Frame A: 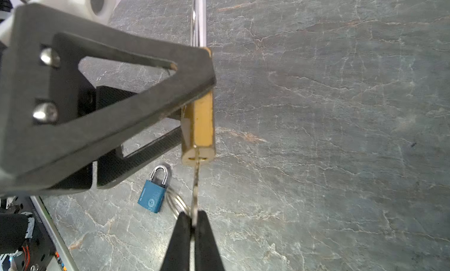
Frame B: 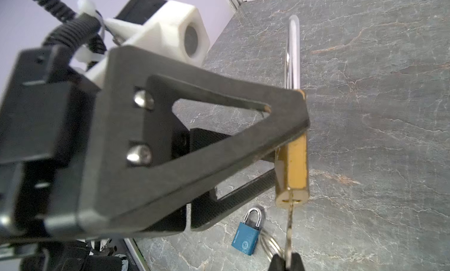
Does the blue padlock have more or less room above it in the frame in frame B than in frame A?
more
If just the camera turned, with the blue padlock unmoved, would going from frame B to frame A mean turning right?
yes
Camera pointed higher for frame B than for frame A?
yes
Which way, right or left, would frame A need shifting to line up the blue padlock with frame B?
right
